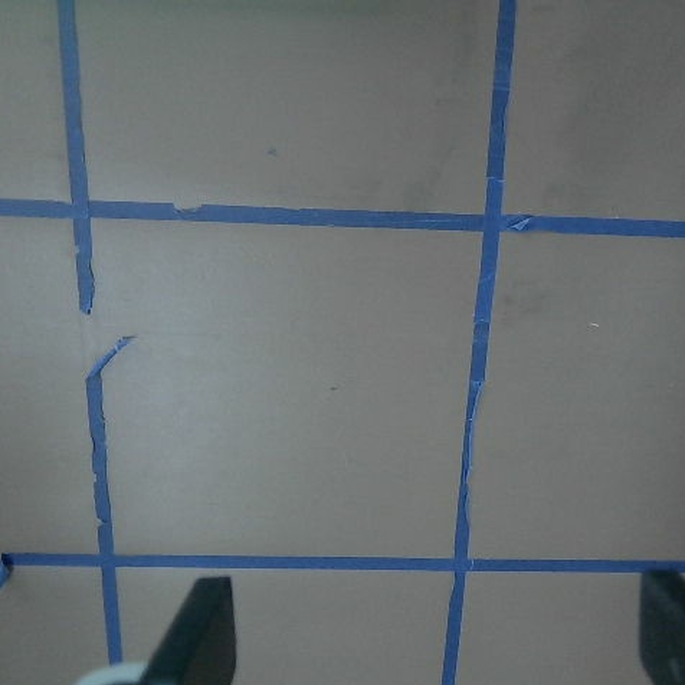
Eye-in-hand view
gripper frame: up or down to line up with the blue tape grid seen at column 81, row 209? Up.
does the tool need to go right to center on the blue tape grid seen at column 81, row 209 No.
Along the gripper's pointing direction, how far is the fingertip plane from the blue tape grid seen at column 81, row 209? Approx. 243 mm.
